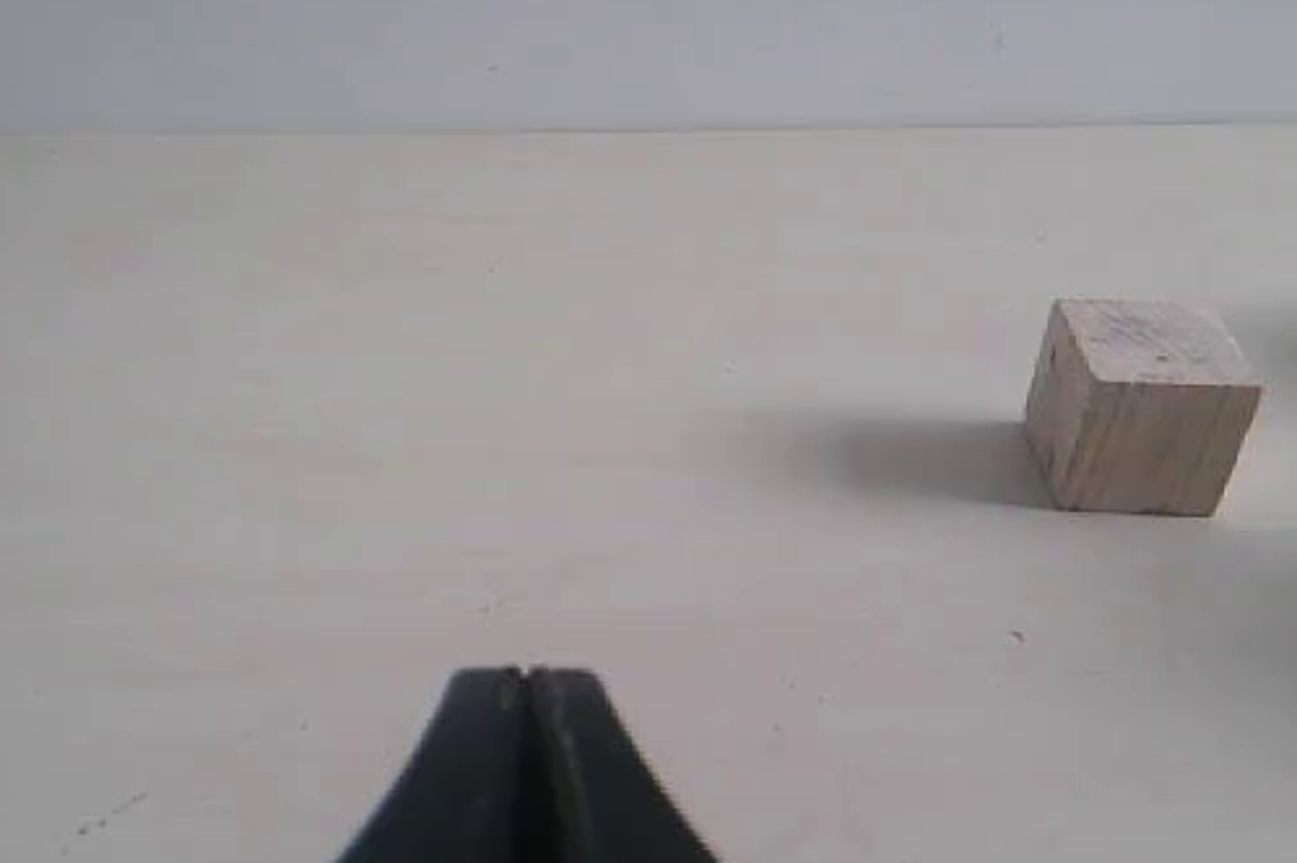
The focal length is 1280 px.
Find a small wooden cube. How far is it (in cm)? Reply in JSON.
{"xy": [1139, 404], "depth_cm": 38.6}
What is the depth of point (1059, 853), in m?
0.309
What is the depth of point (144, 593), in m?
0.387
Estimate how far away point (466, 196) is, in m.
0.608
